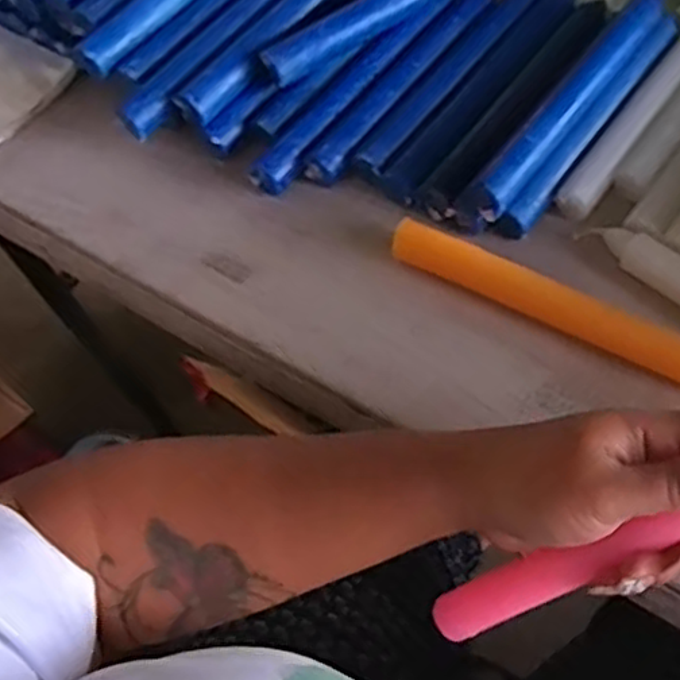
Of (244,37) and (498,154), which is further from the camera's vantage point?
(244,37)

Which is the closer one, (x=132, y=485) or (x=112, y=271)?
(x=132, y=485)

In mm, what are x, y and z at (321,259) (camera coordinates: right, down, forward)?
(-9, -45, 494)

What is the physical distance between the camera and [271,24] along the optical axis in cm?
54.6

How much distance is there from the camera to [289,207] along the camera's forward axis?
0.525 meters

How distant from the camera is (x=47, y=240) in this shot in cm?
55.5

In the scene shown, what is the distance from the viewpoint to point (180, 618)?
1.180ft

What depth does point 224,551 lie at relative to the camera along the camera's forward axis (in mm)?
352

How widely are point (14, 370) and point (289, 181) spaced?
3.632ft

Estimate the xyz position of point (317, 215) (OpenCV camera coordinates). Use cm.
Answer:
(-1.1, -7.4, 51.5)

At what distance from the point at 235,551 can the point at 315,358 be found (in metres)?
0.136

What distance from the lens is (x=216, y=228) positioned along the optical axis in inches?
20.49

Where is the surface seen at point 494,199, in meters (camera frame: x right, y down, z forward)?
(0.085, -0.076, 0.452)

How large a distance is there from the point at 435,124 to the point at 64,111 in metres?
0.247

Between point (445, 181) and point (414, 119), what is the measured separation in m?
0.053

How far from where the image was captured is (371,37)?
55.2 centimetres

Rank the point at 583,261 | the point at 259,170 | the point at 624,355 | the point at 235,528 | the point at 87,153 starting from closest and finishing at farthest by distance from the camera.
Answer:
the point at 235,528 → the point at 624,355 → the point at 583,261 → the point at 259,170 → the point at 87,153

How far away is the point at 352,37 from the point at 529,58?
0.112m

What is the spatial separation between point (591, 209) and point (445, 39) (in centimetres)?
16.0

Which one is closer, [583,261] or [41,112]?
[583,261]

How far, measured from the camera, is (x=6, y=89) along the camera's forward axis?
59.5cm

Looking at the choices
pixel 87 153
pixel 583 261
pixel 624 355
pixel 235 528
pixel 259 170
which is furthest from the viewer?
pixel 87 153

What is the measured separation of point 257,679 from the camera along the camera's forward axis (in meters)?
0.273
